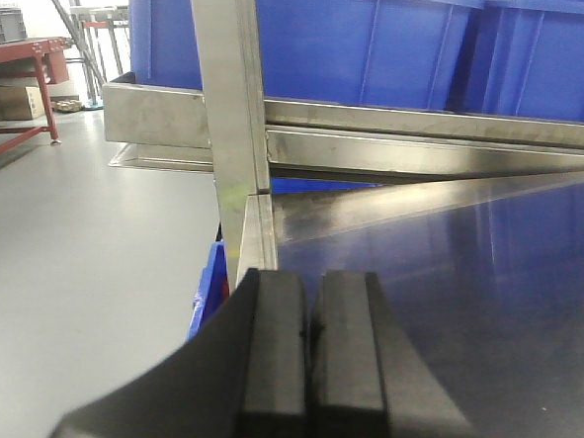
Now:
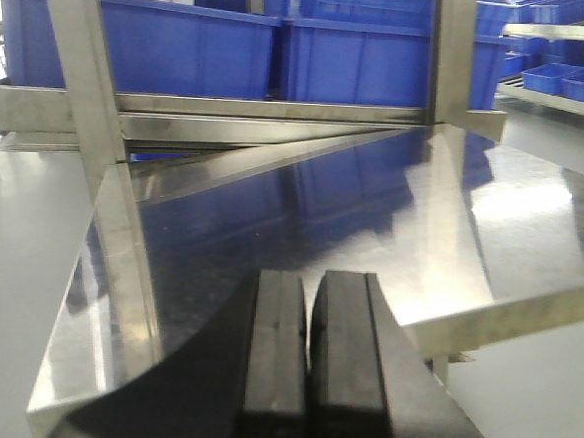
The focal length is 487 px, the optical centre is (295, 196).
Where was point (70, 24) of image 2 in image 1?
[214, 5]
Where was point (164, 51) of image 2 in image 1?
[323, 43]
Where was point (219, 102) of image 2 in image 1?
[394, 114]
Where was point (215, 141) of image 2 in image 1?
[387, 170]
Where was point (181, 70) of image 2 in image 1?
[342, 69]
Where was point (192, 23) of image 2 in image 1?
[362, 3]
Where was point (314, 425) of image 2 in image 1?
on the gripper
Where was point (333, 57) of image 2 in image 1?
[561, 54]
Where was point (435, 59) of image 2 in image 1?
out of view
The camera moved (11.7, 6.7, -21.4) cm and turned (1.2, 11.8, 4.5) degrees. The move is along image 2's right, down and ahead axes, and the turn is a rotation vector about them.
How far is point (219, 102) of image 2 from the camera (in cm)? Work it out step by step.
Same point in image 1: (394, 114)
Lens distortion: small
With the camera's turn undone = (394, 114) rotated by (-1.2, -11.8, -4.5) degrees = (286, 122)
Parallax in x = 286 - 219 = 67 px
Pixels from centre = 286 - 295 = -9 px
Depth = (focal length * move right - pixels from centre * move ahead) / parallax = (487 * 11.7 - (-9) * (-21.4)) / 67 = (5697.9 - 192.6) / 67 = 5505.3 / 67 = 82.2 cm
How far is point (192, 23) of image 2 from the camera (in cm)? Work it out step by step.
Same point in image 1: (362, 3)
Lens distortion: small
With the camera's turn undone = (362, 3) rotated by (-1.2, -11.8, -4.5) degrees = (246, 15)
Parallax in x = 246 - 192 = 54 px
Pixels from centre = 246 - 295 = -49 px
Depth = (focal length * move right - pixels from centre * move ahead) / parallax = (487 * 11.7 - (-49) * (-21.4)) / 54 = (5697.9 - 1048.6) / 54 = 4649.3 / 54 = 86.1 cm
